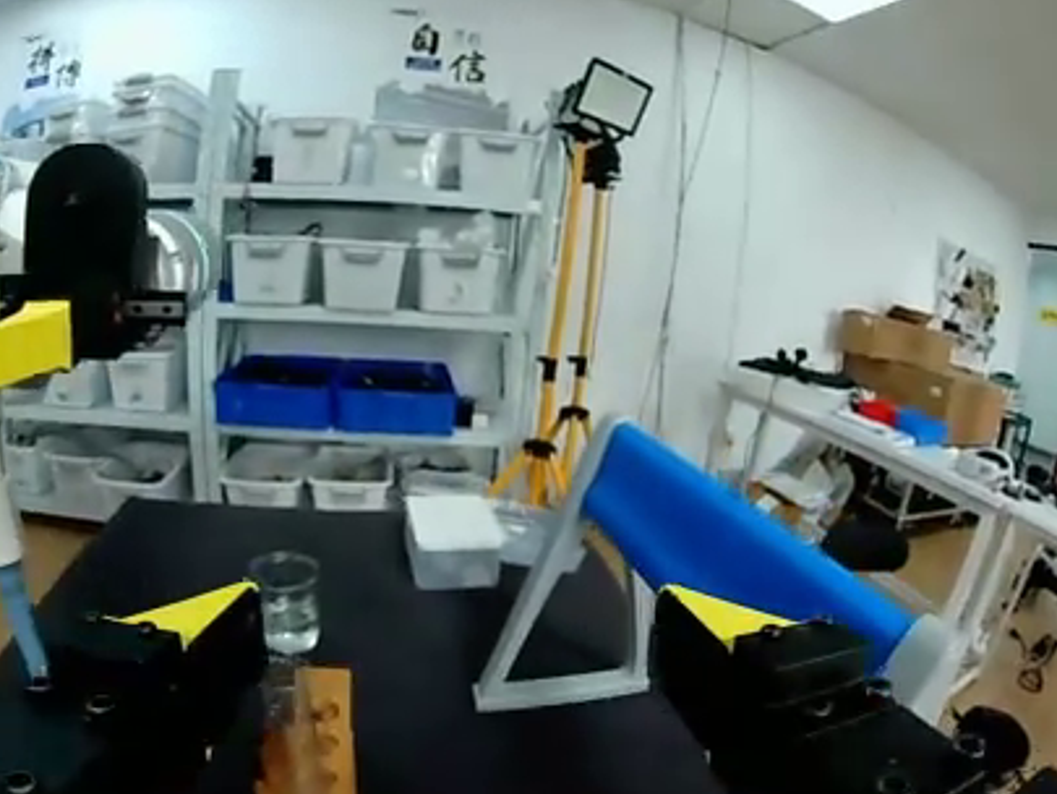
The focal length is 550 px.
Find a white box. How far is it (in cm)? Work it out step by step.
Location: (361, 270)
Endpoints: (326, 273), (401, 277)
Size in the image = sqrt((401 - 326)**2 + (277 - 273)**2) = 75 px
Physical size ~ 24.8 cm
Distance = focal length * physical size / size in the image = 550 * 24.8 / 75 = 181.9 cm
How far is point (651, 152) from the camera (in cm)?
237.7
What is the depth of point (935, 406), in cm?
209.6
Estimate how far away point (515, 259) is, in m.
2.270
